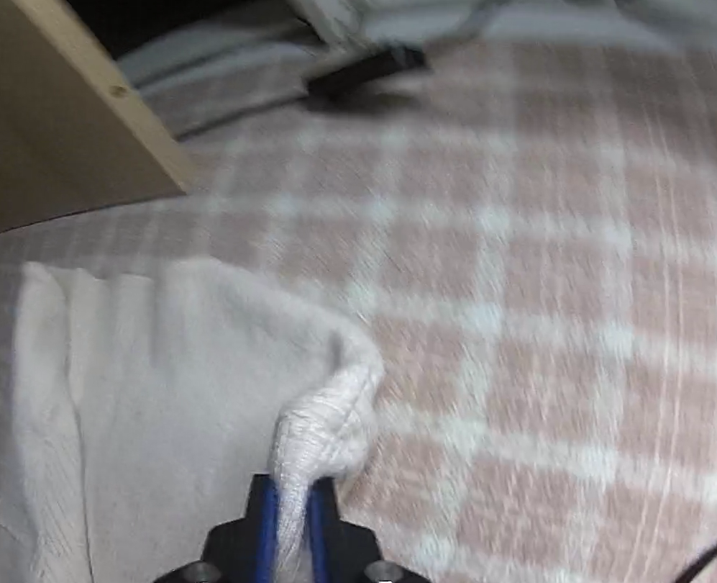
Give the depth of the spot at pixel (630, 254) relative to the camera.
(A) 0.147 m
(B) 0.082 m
(A)
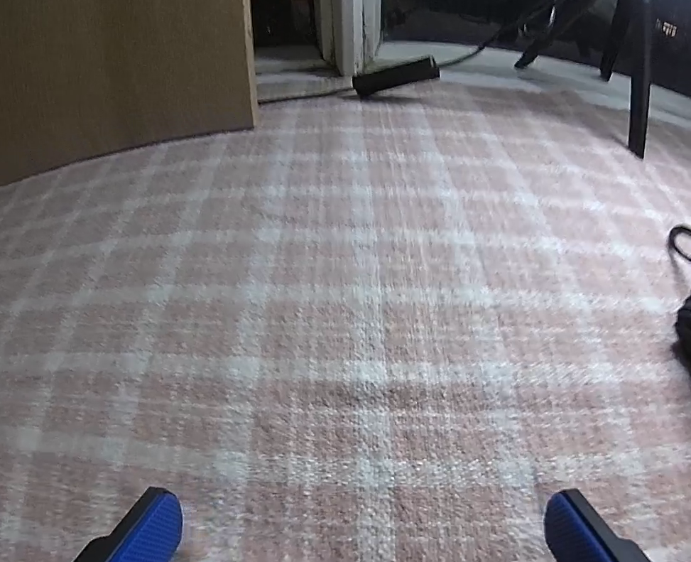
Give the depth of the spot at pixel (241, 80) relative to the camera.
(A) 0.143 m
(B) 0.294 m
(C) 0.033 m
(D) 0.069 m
(B)
